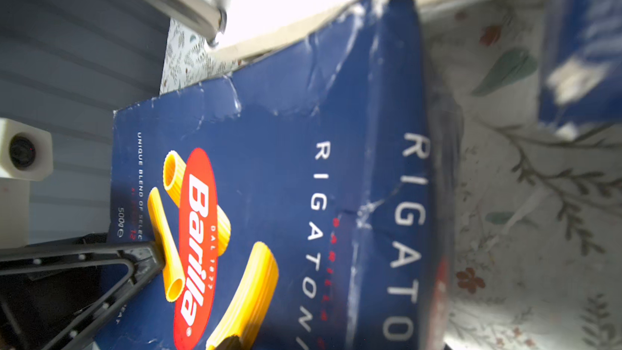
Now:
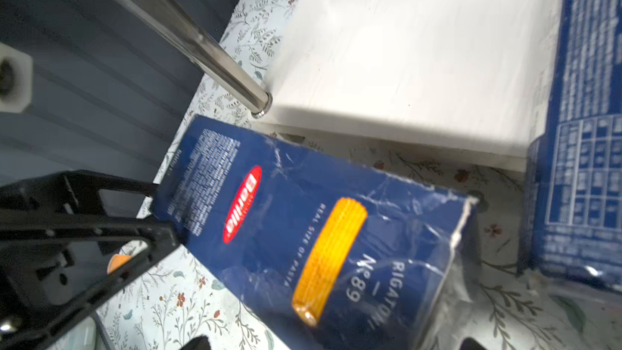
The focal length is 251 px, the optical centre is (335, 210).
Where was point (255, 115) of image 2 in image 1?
[211, 43]
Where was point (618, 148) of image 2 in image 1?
out of view
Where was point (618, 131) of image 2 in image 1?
out of view
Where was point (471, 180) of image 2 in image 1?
[506, 35]
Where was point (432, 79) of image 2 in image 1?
out of view
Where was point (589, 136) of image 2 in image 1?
out of view
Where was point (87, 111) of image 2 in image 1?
[59, 107]
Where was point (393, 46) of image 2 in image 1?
out of view
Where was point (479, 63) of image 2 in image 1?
out of view
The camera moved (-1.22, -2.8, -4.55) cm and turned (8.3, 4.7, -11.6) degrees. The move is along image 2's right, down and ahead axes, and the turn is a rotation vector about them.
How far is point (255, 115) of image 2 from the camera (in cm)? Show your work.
Match in image 1: (211, 43)
Lens distortion: small, but non-square pixels can throw off triangulation
Depth: about 27.2 cm
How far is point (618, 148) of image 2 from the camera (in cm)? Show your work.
Match in image 1: out of view, so can't triangulate
Depth: about 9.3 cm
